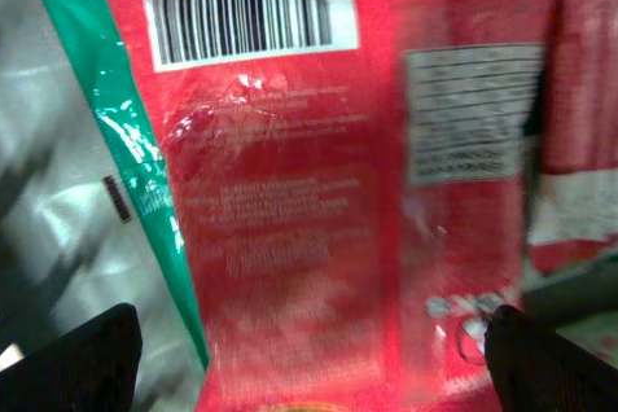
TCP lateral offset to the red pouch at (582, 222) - Right by 9 cm.
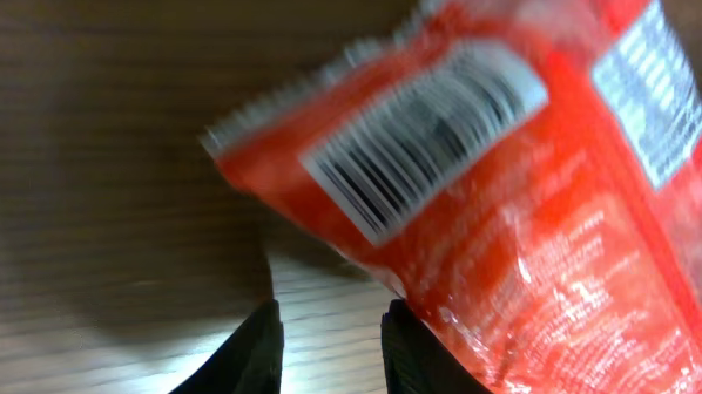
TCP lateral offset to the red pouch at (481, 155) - Right by 3 cm.
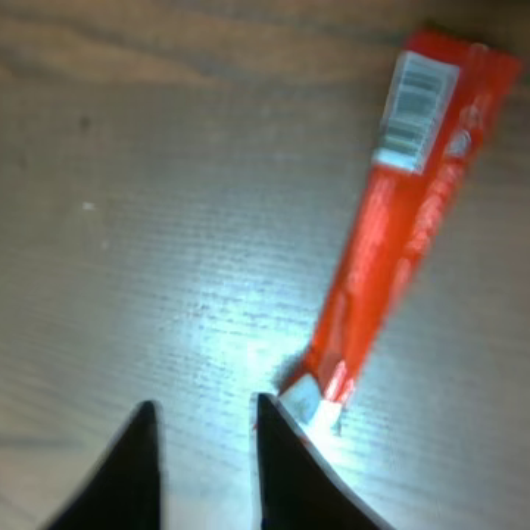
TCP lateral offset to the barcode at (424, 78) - Right by 7 cm.
